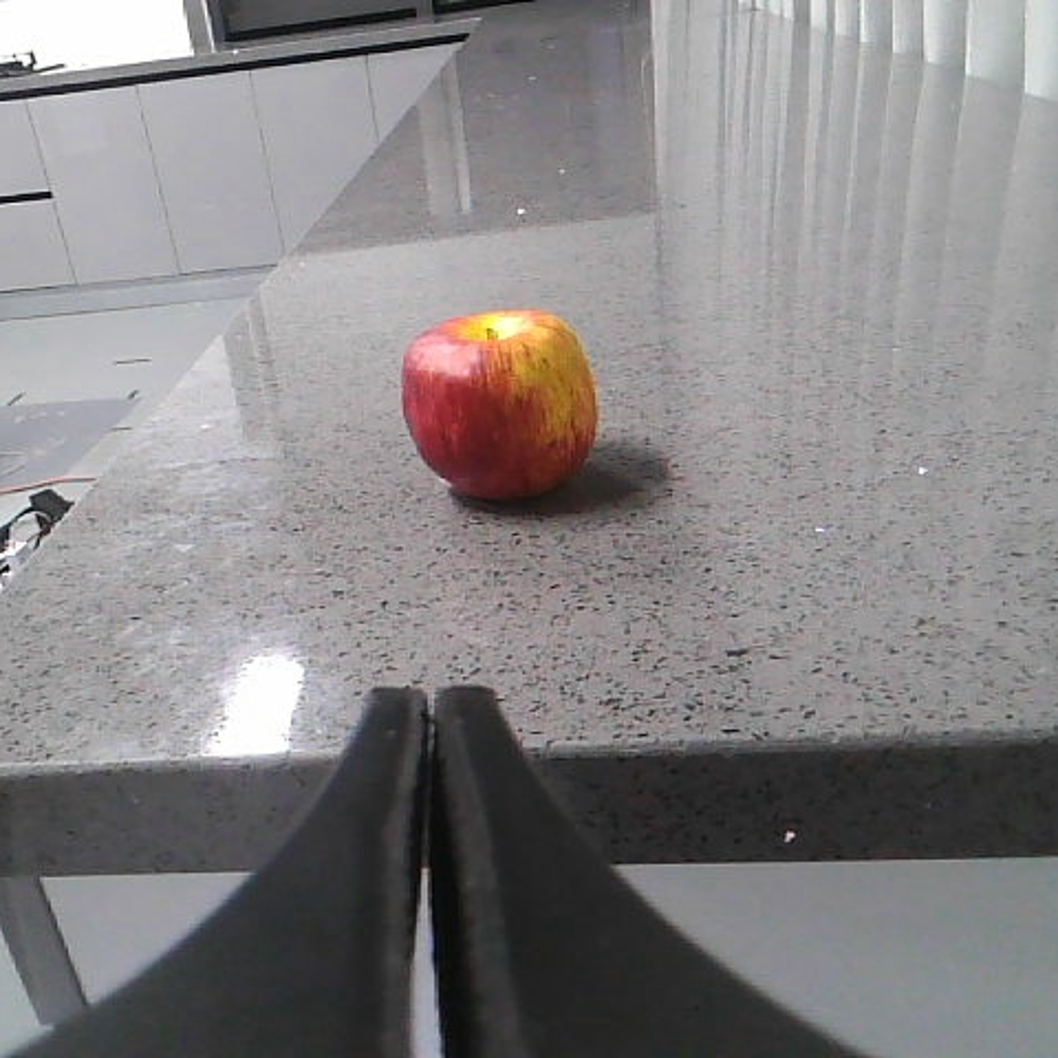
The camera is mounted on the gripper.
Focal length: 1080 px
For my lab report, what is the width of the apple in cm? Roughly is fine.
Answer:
7cm.
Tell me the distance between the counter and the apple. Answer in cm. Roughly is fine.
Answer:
13cm.
